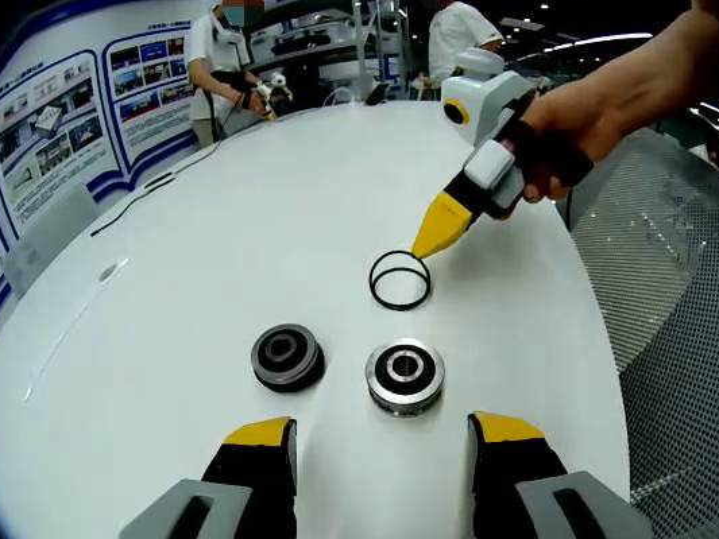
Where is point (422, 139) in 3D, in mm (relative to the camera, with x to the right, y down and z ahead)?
(134, -286, 568)

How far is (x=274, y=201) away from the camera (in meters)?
0.38

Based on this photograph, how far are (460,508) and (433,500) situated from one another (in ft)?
0.05

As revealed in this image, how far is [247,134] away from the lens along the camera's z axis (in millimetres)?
1039

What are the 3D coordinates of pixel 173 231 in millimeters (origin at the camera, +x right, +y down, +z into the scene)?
(-288, -63, 372)

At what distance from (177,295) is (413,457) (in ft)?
0.83

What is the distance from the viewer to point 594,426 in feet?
0.34

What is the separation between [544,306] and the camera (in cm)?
18.0

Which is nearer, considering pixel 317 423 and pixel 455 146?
pixel 317 423

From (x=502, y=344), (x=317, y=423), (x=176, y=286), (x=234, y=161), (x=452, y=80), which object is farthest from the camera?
(x=234, y=161)

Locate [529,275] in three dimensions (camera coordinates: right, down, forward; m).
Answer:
(0.141, 0.003, 0.208)

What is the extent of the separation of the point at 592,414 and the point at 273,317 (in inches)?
9.03

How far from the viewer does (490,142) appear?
16.2 cm

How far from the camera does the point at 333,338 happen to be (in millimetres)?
185

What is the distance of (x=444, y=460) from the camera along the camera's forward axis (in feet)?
0.37

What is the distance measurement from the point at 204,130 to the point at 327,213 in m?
1.36

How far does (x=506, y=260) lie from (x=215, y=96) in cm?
149.8

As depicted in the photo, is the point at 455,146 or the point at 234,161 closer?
the point at 455,146

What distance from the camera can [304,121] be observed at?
1.00 meters

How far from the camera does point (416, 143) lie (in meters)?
0.54

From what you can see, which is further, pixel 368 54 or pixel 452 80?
pixel 368 54

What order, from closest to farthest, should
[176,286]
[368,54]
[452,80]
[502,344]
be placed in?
[502,344], [452,80], [176,286], [368,54]

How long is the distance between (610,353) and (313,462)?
0.20 m
